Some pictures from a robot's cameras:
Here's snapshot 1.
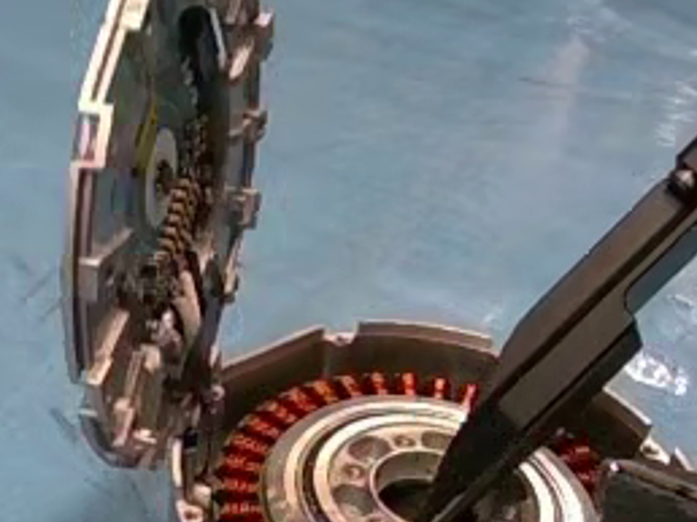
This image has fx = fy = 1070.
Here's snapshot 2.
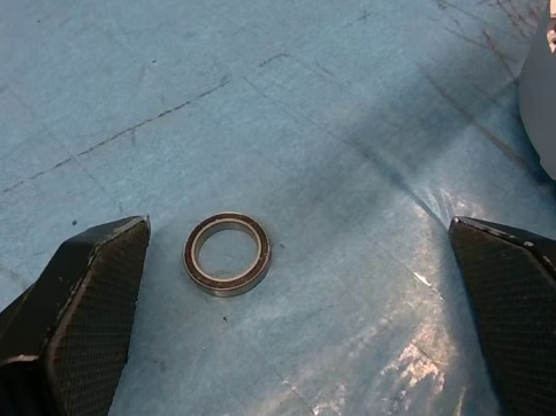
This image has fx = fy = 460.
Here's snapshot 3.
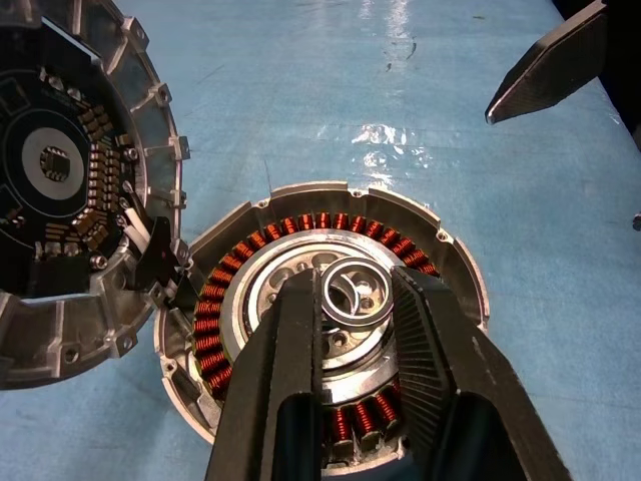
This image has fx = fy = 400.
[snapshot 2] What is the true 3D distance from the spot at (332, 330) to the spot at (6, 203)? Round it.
10 centimeters

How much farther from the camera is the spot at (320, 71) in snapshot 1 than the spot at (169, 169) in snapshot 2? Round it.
35 centimeters

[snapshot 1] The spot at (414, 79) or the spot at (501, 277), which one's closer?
The spot at (501, 277)

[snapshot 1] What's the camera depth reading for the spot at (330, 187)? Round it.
37 centimeters

